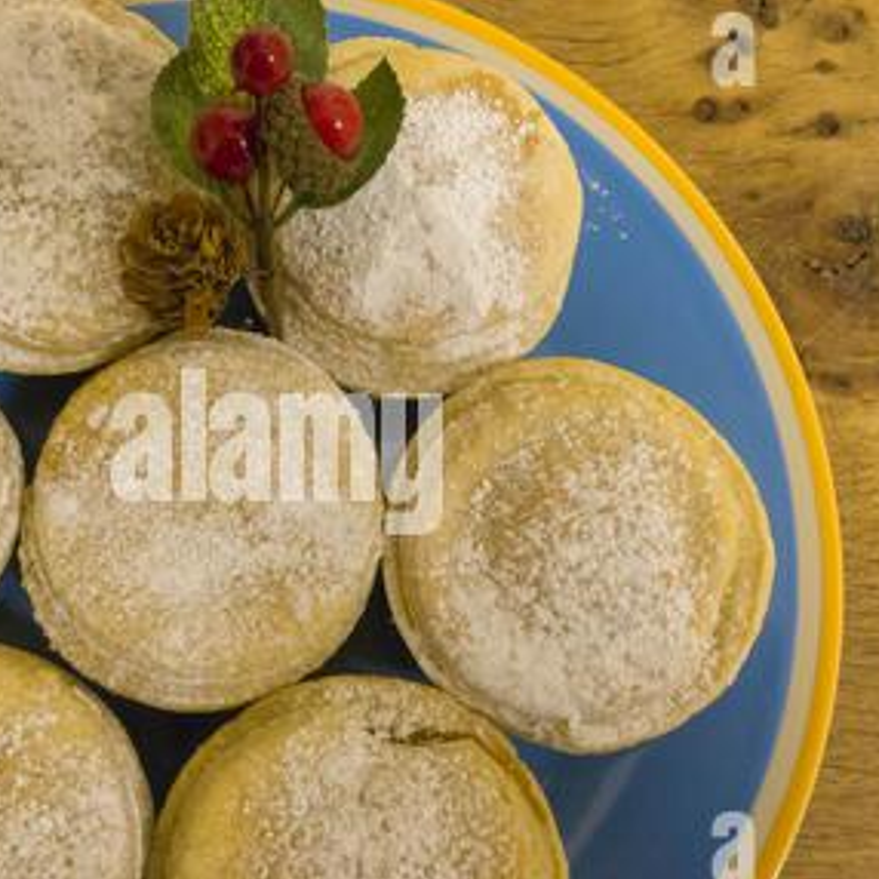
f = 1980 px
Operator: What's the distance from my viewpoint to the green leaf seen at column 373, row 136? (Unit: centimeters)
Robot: 31.6 cm
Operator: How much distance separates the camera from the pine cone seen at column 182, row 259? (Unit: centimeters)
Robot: 32.0 cm
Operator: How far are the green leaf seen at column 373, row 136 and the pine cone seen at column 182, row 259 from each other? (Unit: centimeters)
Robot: 3.6 cm
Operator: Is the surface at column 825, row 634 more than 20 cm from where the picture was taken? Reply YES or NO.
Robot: YES
